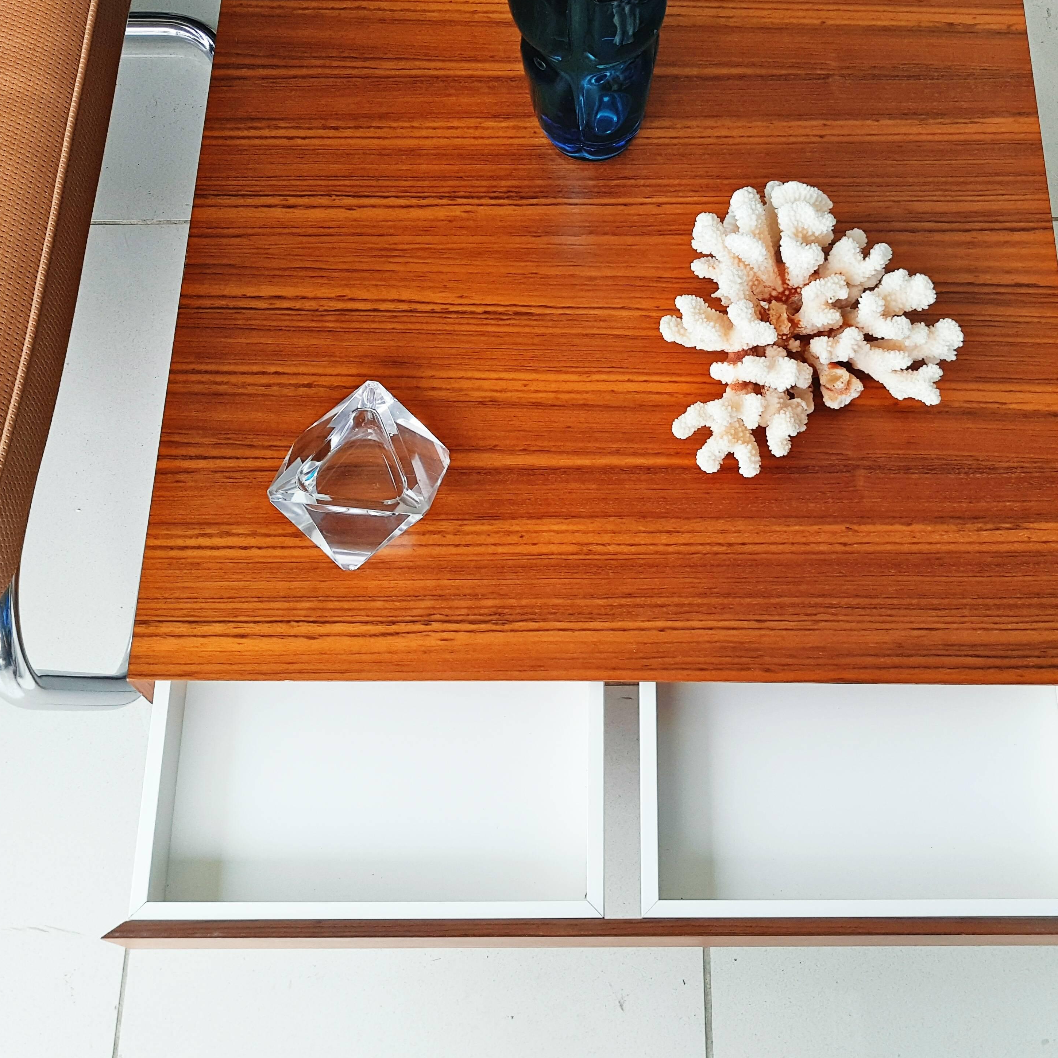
[request] Jaw opening for the clear crystal ashtray?
[reply] approximately 4.2 in
[request] I want to know how far the teak table top at [572, 308] is from the clear crystal ashtray at [360, 477].
[reply] approximately 7.6 in
[request] In this picture, how far from the camera is the teak table top?
[reply] approximately 47.4 in
